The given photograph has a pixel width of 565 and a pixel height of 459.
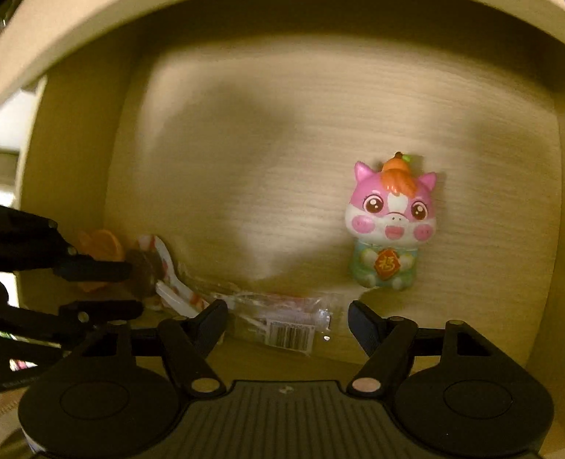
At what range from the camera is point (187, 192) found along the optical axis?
19.4 centimetres

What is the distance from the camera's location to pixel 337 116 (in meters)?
0.163

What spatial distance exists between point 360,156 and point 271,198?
0.062 meters

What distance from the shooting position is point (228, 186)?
0.185m

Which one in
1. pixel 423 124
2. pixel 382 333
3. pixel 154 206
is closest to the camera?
pixel 382 333

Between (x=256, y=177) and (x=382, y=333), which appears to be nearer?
(x=382, y=333)

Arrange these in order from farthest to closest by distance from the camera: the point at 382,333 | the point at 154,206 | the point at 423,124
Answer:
the point at 154,206 → the point at 423,124 → the point at 382,333

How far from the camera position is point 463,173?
0.478ft

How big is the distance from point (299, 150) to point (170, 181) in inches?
3.93

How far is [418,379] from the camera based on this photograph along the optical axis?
54 mm

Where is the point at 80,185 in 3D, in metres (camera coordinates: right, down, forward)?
(-0.182, -0.042, 0.200)

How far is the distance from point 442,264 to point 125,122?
0.271m

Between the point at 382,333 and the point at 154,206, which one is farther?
the point at 154,206

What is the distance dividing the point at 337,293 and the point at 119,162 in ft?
0.684

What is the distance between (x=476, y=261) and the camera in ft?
0.484

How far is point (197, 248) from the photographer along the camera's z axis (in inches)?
7.75

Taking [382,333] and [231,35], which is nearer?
[382,333]

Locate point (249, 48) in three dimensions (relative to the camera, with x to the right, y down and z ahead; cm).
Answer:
(-2.5, -13.2, 17.1)

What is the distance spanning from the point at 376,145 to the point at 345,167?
0.079ft

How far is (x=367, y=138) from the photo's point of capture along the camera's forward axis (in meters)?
0.160

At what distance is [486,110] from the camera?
0.448ft

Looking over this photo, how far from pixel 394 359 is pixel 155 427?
62 millimetres

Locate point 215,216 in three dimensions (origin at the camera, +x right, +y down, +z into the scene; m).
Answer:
(-0.047, -0.009, 0.190)
